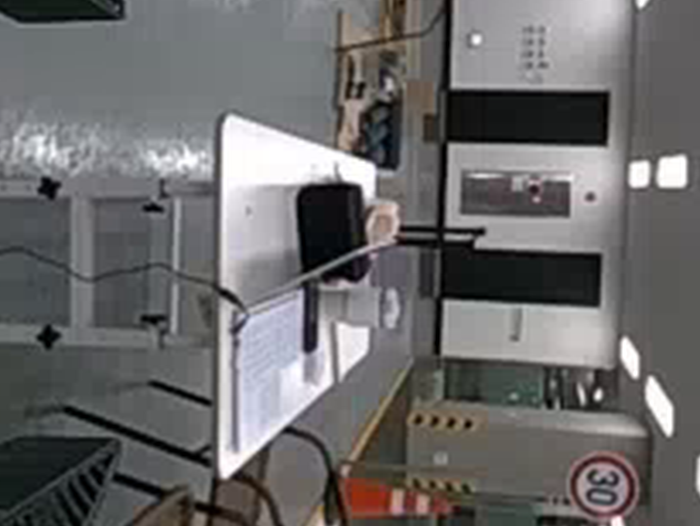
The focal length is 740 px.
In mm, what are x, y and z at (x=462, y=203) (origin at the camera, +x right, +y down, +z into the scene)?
(1529, -814, 9893)

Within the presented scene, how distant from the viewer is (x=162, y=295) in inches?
98.54

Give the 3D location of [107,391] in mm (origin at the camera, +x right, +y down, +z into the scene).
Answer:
(-702, 371, 2214)

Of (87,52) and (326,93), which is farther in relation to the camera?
(326,93)

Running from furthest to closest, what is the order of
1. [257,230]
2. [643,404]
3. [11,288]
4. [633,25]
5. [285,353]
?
[633,25]
[643,404]
[11,288]
[285,353]
[257,230]

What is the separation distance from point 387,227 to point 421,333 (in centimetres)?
808.0

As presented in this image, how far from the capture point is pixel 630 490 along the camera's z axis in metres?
4.68

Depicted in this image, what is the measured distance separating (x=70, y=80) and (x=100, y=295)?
1.978ft

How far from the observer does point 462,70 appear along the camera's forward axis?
961.3 cm

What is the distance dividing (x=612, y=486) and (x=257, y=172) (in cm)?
415.4

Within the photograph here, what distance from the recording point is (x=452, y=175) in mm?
9785

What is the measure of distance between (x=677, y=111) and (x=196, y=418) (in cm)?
599.5

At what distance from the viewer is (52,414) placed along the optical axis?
6.461 ft

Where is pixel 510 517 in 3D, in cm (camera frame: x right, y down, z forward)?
(201.4, 317.5, 926.0)

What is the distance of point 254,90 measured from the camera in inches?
129.22

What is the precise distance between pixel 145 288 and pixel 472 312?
7937mm

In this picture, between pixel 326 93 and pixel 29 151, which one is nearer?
pixel 29 151

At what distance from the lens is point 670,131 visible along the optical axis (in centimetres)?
729.0

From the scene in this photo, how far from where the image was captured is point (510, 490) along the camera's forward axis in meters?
7.86

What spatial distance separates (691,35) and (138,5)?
231.51 inches

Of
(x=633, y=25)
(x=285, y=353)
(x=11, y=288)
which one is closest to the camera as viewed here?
(x=285, y=353)

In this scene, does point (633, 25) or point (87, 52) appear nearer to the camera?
point (87, 52)

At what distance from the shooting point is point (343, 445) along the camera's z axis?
5.83m
